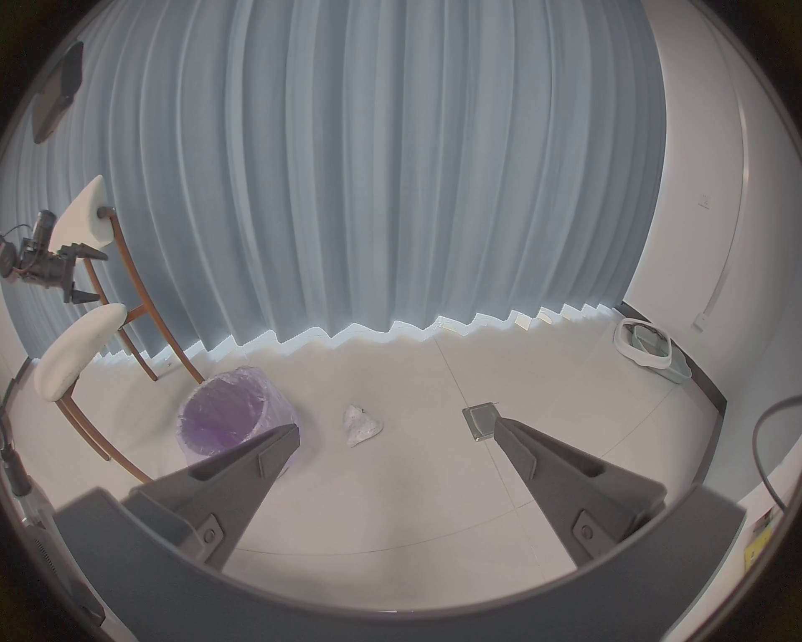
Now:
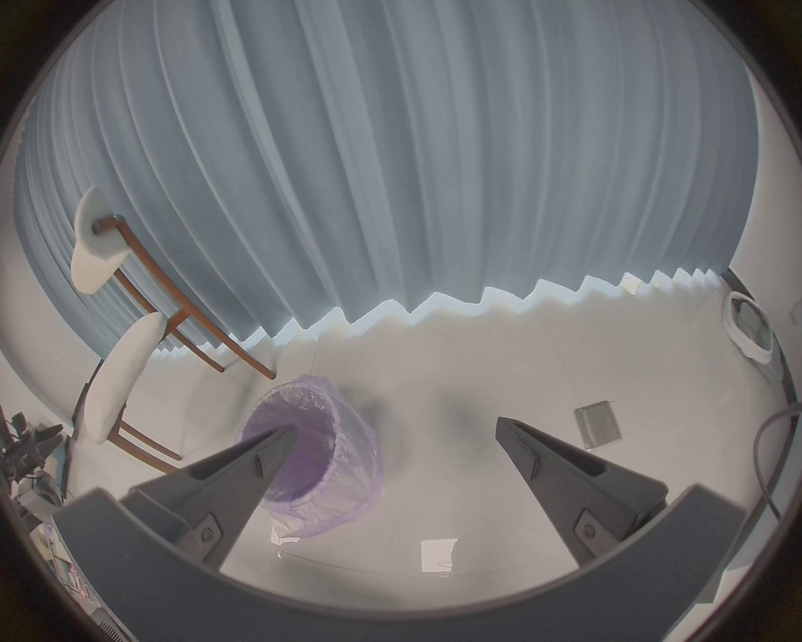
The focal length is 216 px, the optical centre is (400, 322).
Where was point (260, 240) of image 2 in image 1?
[217, 262]
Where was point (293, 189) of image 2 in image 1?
[253, 227]
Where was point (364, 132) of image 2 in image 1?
[311, 196]
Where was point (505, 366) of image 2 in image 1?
[405, 379]
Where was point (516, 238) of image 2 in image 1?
[416, 282]
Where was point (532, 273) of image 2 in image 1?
[429, 309]
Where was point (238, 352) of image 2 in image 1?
[180, 357]
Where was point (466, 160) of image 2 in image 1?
[378, 224]
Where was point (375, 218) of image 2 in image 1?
[310, 259]
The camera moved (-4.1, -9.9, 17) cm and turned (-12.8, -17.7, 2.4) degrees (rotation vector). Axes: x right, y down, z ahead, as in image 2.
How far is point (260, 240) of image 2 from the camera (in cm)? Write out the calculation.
Same point in image 1: (217, 262)
Lens distortion: too large to triangulate
Depth by eye ≈ 54.6 cm
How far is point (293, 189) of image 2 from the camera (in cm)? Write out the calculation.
Same point in image 1: (253, 227)
Lens distortion: too large to triangulate
Depth by eye ≈ 42.7 cm
